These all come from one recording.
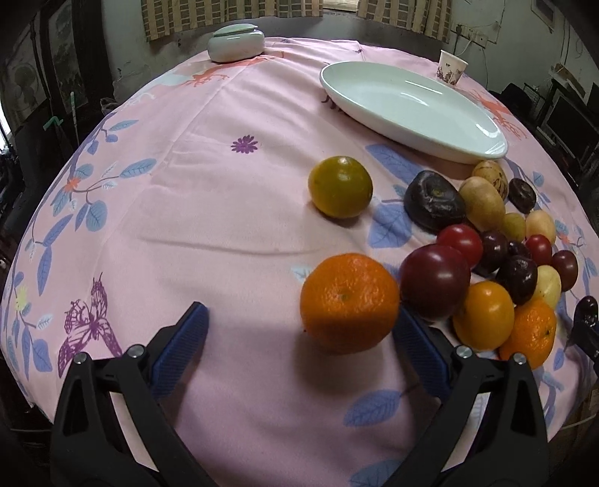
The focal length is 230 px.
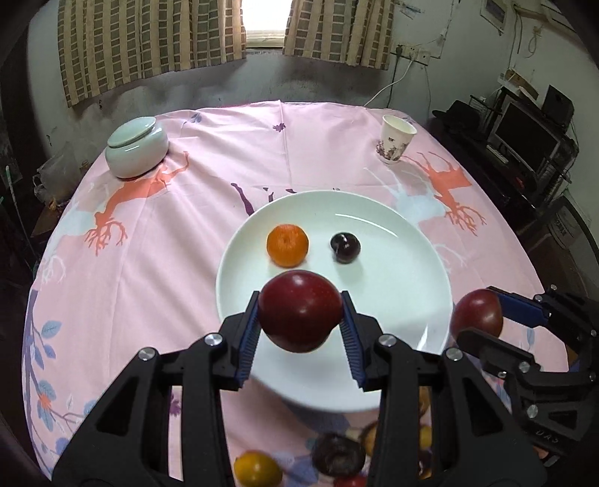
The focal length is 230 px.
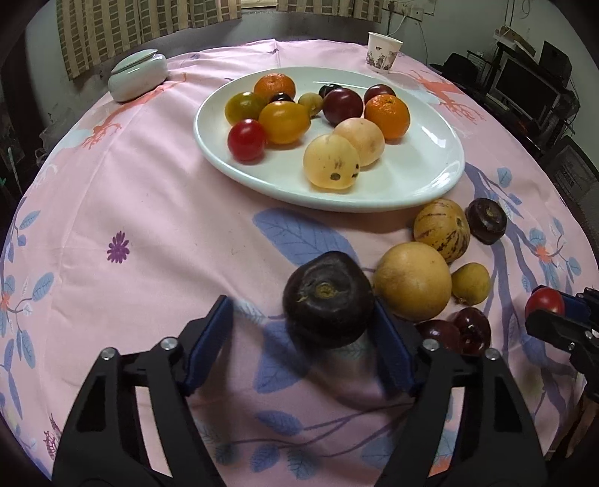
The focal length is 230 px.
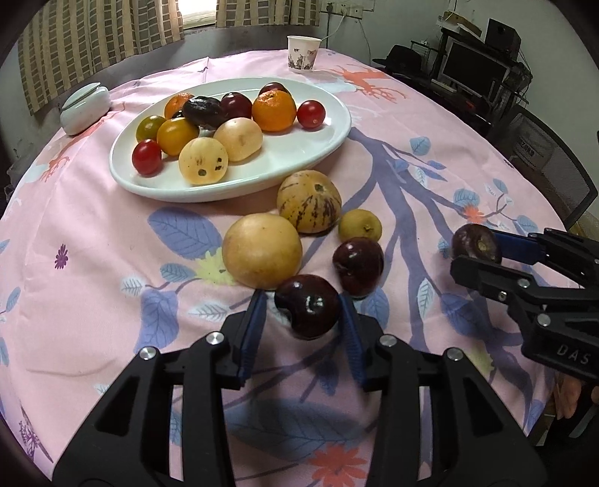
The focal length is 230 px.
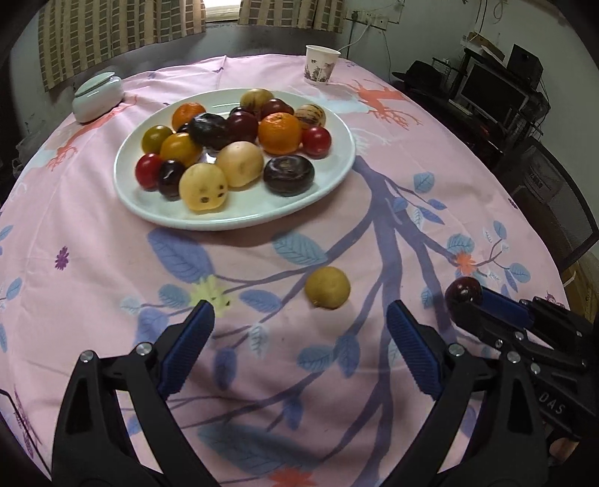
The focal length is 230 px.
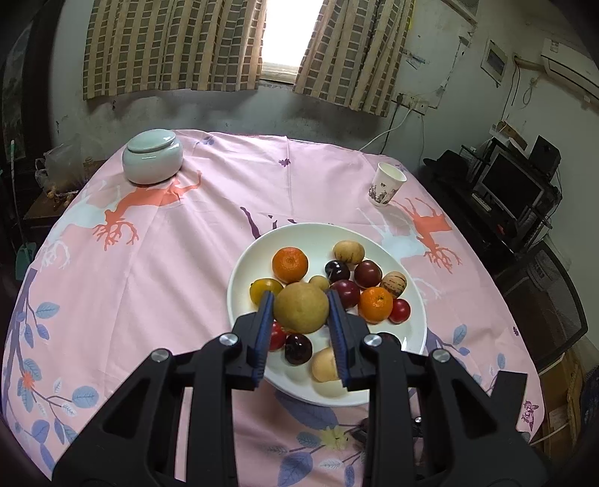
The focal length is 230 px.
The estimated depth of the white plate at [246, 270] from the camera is 272mm.
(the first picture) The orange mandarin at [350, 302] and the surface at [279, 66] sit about 415mm from each other.
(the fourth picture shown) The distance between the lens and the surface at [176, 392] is 87mm.
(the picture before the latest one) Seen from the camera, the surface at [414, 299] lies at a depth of 159mm.
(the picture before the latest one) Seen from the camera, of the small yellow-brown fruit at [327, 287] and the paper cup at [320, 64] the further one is the paper cup.
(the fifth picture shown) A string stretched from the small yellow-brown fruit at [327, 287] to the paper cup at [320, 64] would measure 440mm.
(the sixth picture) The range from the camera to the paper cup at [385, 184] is 456mm.
